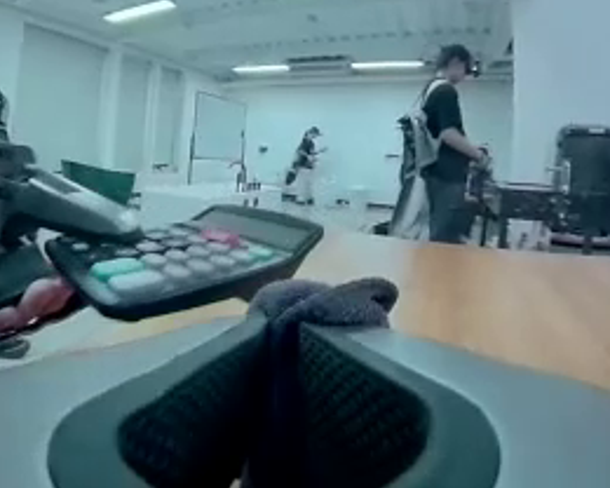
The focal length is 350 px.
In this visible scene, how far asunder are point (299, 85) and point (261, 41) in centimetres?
93.5

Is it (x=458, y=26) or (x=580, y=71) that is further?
(x=458, y=26)

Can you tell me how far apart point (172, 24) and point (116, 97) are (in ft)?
4.67

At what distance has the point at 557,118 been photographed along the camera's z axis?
261.2 cm

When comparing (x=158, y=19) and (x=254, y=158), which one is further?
(x=254, y=158)

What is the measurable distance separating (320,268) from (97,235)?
494 millimetres

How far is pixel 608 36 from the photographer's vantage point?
2.34m

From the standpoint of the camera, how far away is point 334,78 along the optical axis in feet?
16.42

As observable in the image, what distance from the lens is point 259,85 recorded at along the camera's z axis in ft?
17.41

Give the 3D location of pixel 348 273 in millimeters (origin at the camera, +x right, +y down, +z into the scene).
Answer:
(77, 53, 643)

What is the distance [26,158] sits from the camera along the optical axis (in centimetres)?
20.4

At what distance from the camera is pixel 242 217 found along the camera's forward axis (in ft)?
0.83

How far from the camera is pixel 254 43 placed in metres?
4.61

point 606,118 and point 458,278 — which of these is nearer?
point 458,278

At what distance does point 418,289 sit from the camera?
0.58m

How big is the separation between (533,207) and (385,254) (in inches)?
47.54

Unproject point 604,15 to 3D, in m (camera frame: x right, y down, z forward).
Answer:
(2.905, -1.932, 2.308)

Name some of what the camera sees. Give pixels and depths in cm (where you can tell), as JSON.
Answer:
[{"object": "cloth", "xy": [327, 310]}, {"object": "calculator", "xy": [195, 254], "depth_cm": 18.8}]
